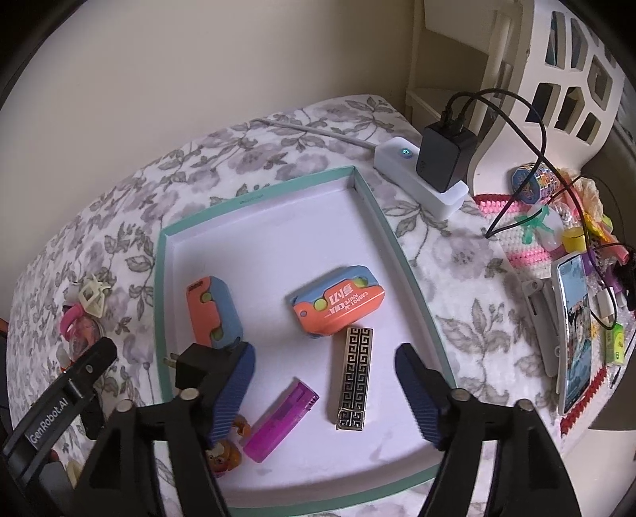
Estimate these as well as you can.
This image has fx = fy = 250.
The tray near (399, 256): more than 8 cm from the lens or not?
Options: No | Yes
Answer: Yes
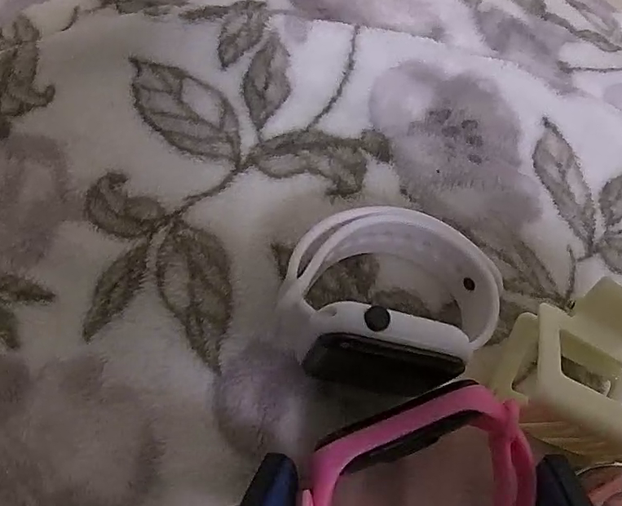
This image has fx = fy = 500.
The flowered bed cover near (104, 348): more than 7 cm from the lens or not?
Options: Yes | No
Answer: Yes
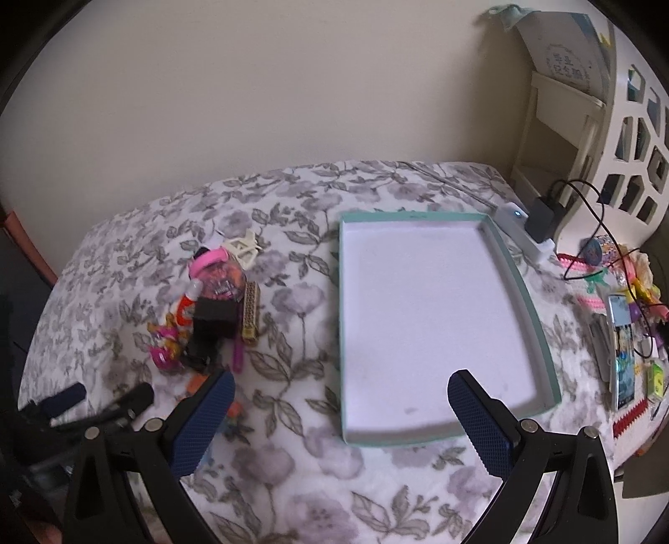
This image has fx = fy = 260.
The point at (293, 83): more than 16 cm from the lens or not?
Options: No | Yes
Answer: Yes
